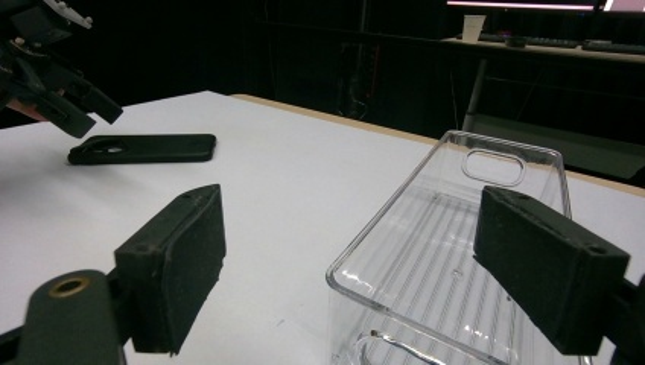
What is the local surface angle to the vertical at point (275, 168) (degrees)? 90 degrees.
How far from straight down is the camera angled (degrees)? 63 degrees.
